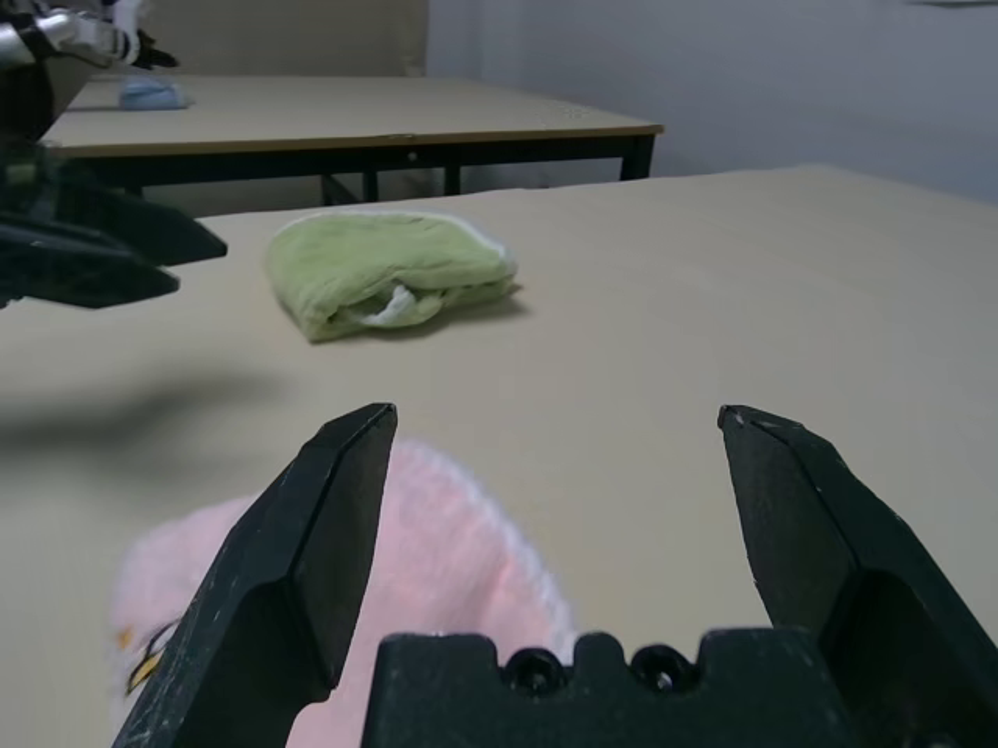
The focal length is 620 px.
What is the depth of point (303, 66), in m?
2.354
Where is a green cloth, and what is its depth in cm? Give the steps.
Pixel: (351, 271)
Opposite edges: (273, 286), (500, 245)
Span in the image = sqrt((500 - 273)^2 + (286 - 245)^2) = 231 px
Real span: about 16.4 cm
Depth = focal length * real span / span in the image = 620 * 16.4 / 231 = 44.0 cm
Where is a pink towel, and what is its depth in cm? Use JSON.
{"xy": [456, 569], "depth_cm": 17.5}
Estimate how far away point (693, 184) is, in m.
0.898
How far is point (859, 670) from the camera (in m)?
0.082
